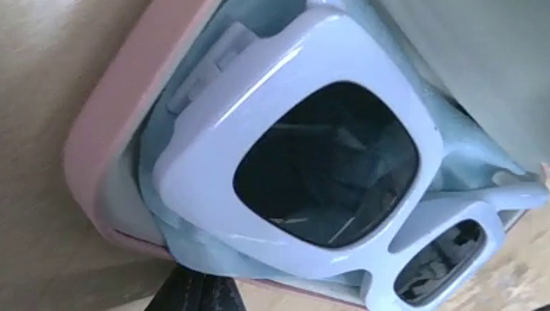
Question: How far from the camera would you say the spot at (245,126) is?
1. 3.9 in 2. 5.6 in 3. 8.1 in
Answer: 1.

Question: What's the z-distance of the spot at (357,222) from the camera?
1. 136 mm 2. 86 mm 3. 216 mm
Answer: 1.

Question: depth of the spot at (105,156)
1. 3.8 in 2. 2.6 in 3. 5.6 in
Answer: 1.

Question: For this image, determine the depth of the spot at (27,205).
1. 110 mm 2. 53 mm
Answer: 1.

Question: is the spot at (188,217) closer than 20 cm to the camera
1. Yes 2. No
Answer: 1.

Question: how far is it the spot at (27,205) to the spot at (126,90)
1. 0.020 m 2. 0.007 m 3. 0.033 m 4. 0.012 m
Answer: 3.

